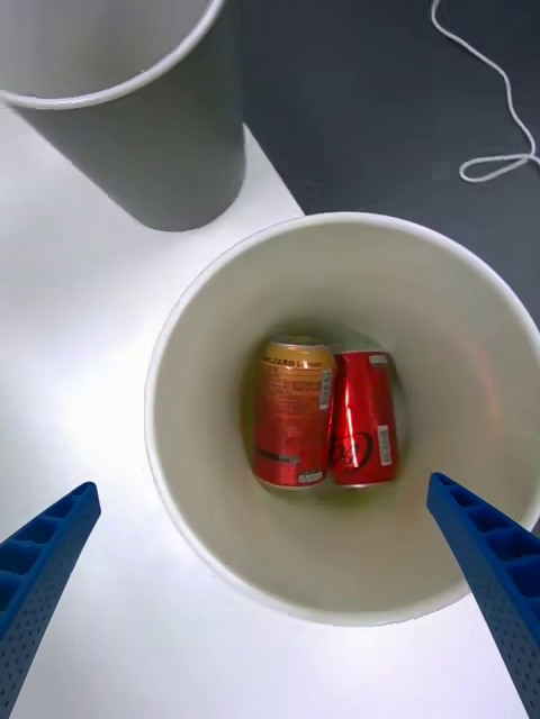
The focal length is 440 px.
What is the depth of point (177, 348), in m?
0.254
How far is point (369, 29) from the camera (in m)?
0.852
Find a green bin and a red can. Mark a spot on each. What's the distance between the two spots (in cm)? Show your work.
Green bin: pixel (450, 326), depth ≈ 28.4 cm
Red can: pixel (362, 417), depth ≈ 38.7 cm
Gap across the image ≈ 7.9 cm
Depth gap = 38.7 − 28.4 = 10.3 cm
Distance = √(gap across the image² + depth gap²) = √(7.9² + 10.3²) = 13.0 cm
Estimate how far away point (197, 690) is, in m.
0.423
